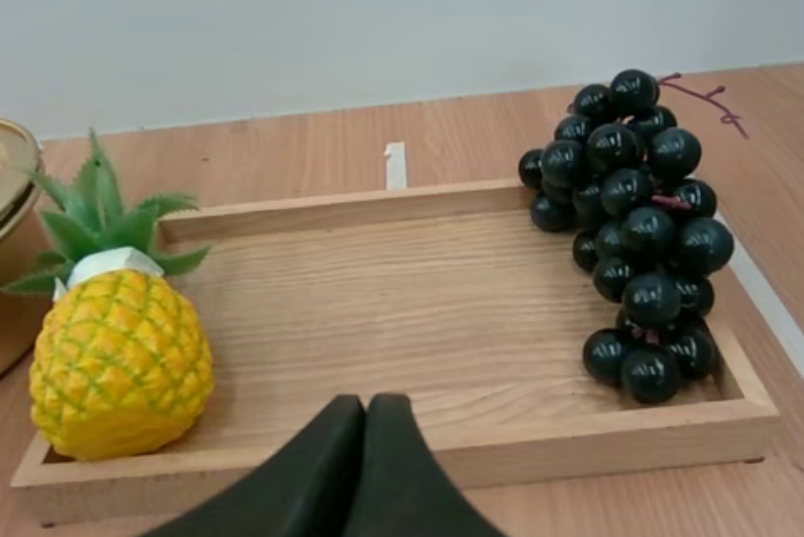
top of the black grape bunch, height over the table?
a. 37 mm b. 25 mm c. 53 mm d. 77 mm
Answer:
d
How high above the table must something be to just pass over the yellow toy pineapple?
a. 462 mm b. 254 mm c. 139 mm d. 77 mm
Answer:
d
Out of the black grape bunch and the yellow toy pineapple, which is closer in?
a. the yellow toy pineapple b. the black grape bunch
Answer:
a
